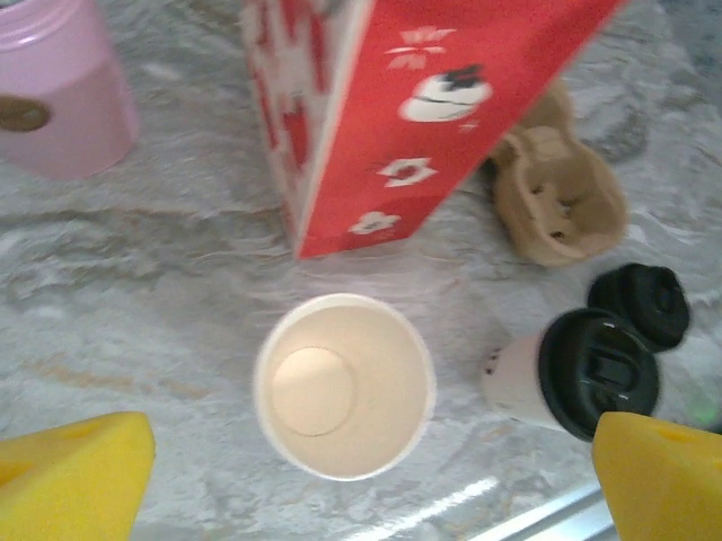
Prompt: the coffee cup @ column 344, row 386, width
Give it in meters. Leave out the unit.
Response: 0.088

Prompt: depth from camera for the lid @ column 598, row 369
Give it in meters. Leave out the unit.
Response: 0.275

